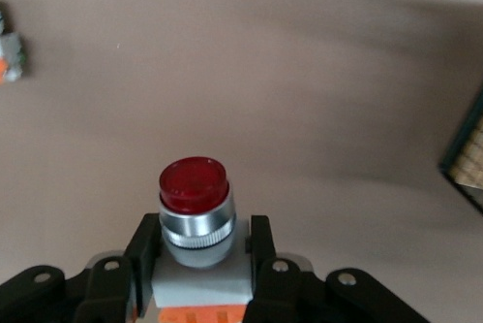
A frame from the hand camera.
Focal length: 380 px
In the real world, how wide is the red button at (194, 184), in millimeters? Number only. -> 23
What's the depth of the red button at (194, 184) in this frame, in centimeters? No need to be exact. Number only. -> 13
